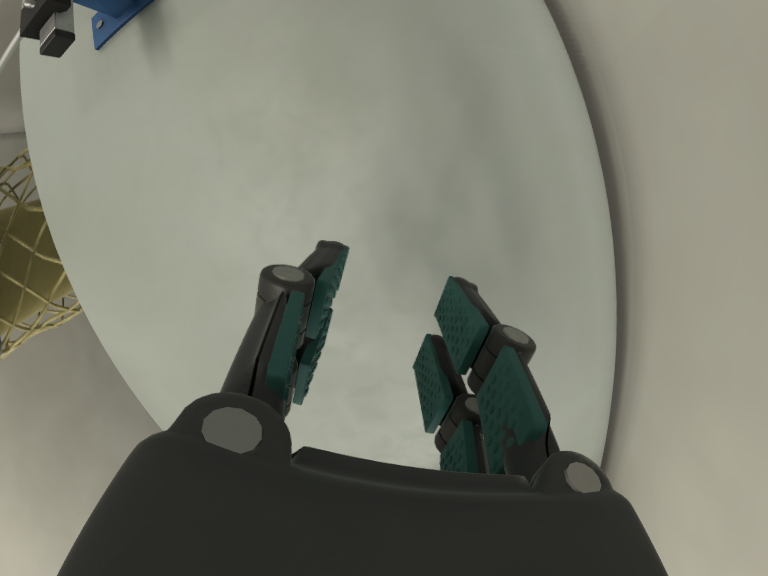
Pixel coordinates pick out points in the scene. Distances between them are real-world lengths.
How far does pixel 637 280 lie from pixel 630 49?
200 mm

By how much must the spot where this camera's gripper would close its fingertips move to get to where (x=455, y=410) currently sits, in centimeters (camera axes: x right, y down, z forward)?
(2.5, 2.5, -2.6)

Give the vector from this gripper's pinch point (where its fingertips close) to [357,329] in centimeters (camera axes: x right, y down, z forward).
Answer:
(-2.2, 1.8, 13.5)

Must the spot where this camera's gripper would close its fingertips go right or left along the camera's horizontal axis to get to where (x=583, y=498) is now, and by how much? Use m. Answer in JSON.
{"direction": "right", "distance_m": 0.031}

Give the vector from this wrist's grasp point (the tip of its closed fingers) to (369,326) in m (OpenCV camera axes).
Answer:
(-0.012, 0.015, 0.134)

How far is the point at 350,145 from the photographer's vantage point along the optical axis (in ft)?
0.69

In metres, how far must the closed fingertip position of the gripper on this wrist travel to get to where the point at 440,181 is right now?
0.14

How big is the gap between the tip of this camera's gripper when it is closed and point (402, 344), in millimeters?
145

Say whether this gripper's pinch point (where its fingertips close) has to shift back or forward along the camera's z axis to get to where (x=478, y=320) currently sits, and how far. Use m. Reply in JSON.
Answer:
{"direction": "back", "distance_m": 0.030}

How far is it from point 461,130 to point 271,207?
0.15 m

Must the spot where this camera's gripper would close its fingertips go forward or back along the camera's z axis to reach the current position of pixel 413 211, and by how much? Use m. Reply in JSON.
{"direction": "forward", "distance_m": 0.100}

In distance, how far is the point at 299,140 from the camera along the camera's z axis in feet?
0.69

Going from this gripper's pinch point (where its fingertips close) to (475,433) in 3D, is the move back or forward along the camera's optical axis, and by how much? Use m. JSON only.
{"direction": "back", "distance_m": 0.036}

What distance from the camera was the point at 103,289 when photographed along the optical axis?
250mm

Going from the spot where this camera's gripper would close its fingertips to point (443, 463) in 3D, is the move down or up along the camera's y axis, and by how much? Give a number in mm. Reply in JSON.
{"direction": "down", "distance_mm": 43}

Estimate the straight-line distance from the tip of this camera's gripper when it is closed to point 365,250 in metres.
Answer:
0.12

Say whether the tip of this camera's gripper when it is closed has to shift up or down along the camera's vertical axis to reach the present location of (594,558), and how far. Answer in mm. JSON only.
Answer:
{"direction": "down", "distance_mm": 18}

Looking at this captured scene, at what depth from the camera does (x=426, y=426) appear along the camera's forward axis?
0.373 feet

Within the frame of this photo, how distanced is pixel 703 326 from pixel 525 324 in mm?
159

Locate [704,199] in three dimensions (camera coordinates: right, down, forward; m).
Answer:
(0.205, -0.057, 0.124)
